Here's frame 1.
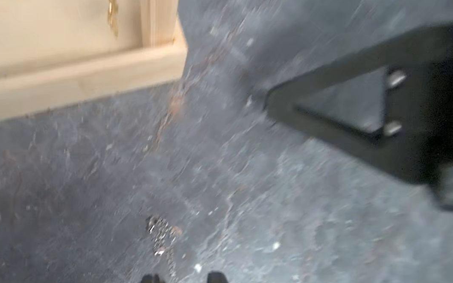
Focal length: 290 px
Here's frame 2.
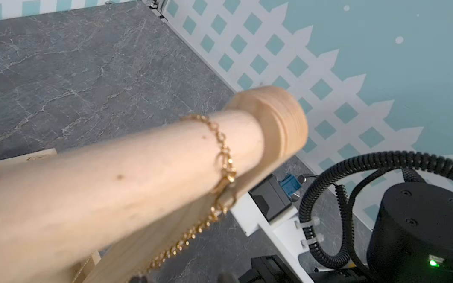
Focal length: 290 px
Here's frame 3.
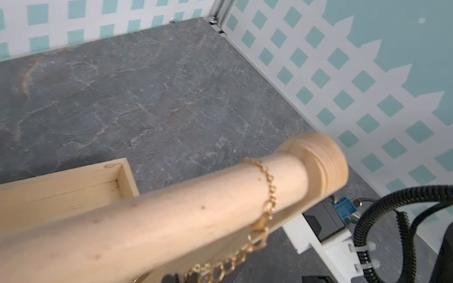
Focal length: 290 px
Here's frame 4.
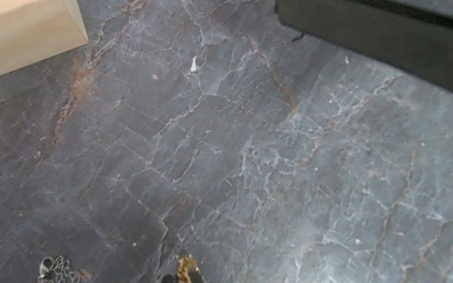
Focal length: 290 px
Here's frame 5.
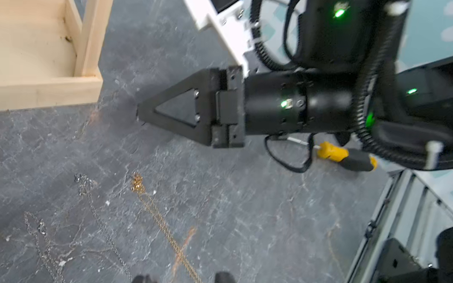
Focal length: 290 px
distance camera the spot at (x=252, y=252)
0.338 m
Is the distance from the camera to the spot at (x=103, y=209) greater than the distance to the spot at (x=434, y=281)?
No
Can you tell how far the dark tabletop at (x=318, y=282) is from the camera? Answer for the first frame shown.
0.199 m
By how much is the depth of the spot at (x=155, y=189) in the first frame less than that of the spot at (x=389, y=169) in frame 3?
0.429 m
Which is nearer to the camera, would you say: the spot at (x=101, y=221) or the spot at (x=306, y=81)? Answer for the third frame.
The spot at (x=101, y=221)
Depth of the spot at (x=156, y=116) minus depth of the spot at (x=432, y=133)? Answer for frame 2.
-0.119 m
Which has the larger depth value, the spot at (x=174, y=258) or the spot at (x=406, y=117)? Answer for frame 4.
The spot at (x=406, y=117)
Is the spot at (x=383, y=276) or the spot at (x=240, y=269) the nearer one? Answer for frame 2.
The spot at (x=383, y=276)
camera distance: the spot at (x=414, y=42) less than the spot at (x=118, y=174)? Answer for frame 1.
Yes
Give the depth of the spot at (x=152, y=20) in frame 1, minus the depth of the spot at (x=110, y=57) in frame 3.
-0.288 m
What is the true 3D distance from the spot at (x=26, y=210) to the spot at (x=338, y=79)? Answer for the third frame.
0.567 m
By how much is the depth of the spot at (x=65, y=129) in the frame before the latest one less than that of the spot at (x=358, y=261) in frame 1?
0.088 m
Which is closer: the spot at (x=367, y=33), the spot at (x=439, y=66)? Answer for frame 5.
The spot at (x=367, y=33)
